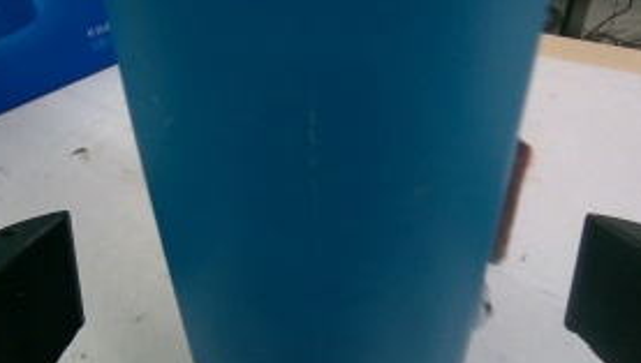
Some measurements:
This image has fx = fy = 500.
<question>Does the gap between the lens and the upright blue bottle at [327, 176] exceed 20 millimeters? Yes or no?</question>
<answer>Yes</answer>
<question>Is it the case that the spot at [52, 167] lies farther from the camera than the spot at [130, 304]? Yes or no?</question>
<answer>Yes</answer>
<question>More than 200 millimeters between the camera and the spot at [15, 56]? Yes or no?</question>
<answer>Yes</answer>
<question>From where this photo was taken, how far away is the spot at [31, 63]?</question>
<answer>About 312 millimeters</answer>
